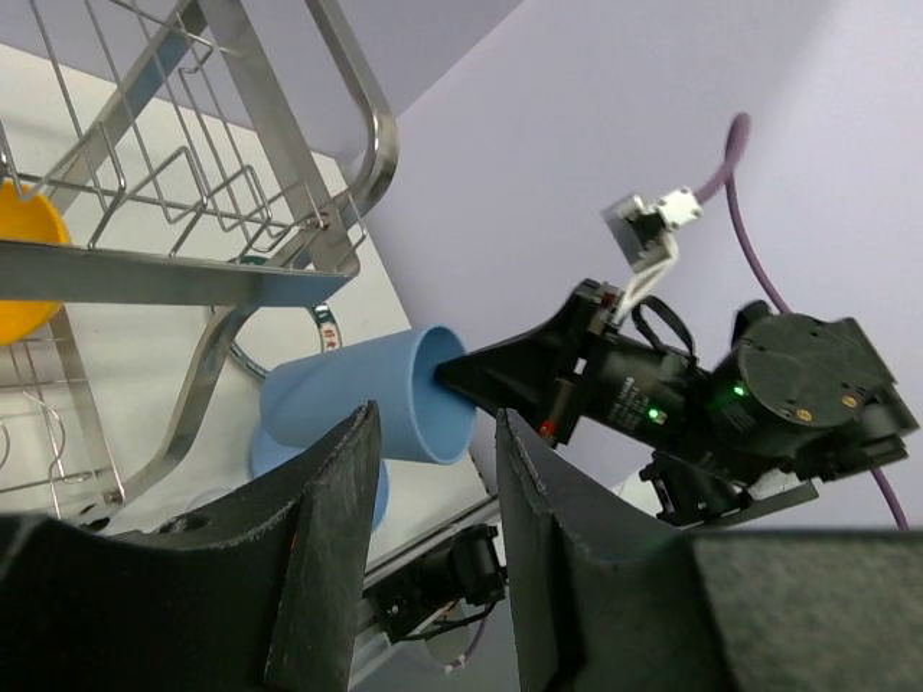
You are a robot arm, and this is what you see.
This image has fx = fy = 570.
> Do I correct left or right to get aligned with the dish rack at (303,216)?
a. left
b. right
a
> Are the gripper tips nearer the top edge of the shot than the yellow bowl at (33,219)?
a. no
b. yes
a
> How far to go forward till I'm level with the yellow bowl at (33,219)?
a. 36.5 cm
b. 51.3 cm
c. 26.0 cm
c
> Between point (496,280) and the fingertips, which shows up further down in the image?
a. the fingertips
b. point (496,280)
a
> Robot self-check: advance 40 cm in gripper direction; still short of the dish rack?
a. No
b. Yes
a
